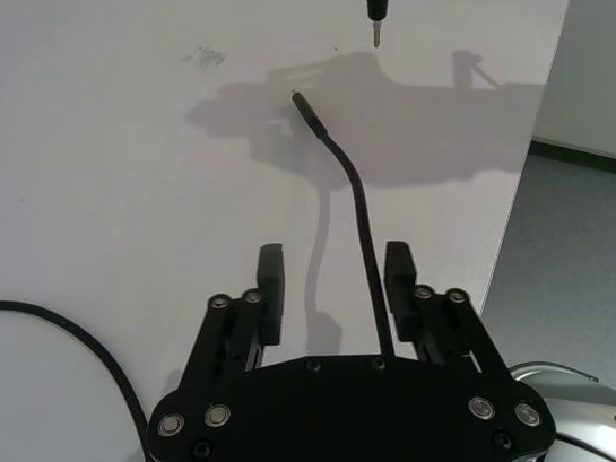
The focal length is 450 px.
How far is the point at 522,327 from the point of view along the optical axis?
0.921 meters

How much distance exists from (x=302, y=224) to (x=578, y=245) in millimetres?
952

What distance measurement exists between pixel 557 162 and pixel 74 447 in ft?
3.753

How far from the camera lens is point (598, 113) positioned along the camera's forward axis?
0.890 m

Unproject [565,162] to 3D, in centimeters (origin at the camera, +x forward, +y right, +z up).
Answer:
(105.5, 62.4, 16.7)

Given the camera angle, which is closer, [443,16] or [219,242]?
[219,242]

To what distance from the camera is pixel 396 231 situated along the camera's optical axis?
0.760 ft

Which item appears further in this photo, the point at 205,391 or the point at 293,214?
the point at 293,214

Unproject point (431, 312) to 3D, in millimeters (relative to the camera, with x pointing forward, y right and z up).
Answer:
(143, 40, -26)

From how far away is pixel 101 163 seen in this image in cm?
26.8

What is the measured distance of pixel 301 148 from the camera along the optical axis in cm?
25.9

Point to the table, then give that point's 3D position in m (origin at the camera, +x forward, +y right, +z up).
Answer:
(97, 131), at (0.278, -0.129, 0.061)

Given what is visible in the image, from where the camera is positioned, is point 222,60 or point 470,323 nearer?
point 470,323

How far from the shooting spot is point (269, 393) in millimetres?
106

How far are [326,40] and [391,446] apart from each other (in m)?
0.263

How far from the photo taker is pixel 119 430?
20.3 cm

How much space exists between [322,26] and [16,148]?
0.209m

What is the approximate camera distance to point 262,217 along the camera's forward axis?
0.242 metres
